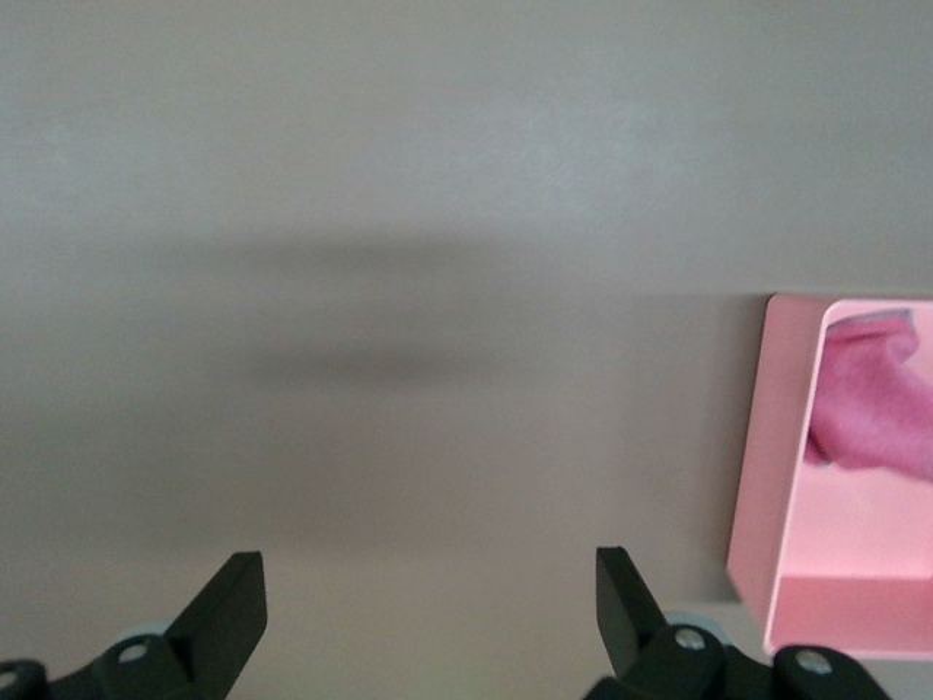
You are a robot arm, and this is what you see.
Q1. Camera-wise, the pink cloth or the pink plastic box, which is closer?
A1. the pink cloth

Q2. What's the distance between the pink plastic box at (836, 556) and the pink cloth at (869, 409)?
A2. 18.8 cm

